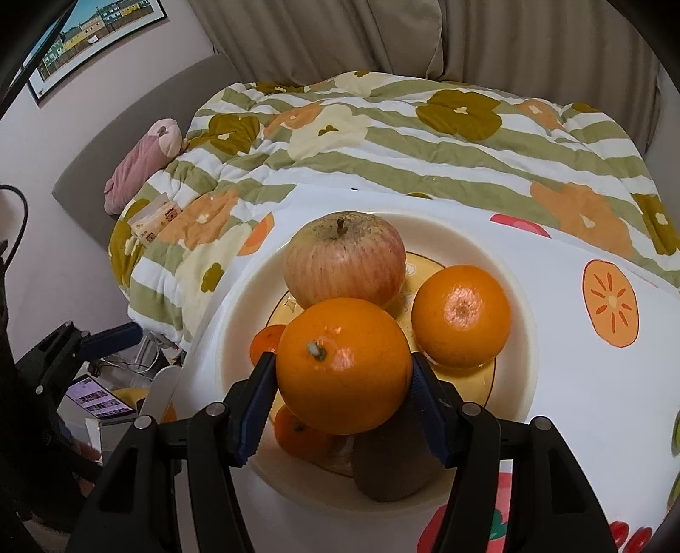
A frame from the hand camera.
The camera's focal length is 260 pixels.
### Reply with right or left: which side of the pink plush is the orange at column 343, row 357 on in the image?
right

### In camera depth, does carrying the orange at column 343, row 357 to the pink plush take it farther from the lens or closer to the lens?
farther

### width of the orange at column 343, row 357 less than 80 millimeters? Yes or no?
Yes

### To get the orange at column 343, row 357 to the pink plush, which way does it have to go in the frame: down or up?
up

